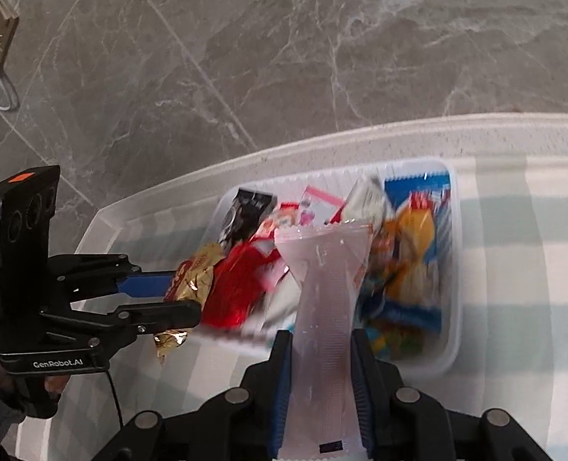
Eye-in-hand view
### At what distance from the camera does point <168, 214> appear? [mm] Tell me briefly.
486 millimetres, roughly.

### Find the distance between point <542, 363> and the camera. [mm] Tell me briefly.
Depth: 136 millimetres.

### Length of the straight line joining point <542, 363> and point <301, 162>? [mm] Tell me briefly.
It comes to 303 millimetres.

### Given point <301, 162> and point <566, 288>, return the one farther from the camera. Tell me briefly.
Point <301, 162> lies farther out.

### Quick one: depth of point <203, 379>? [mm] Tell me briefly.
About 272 millimetres.

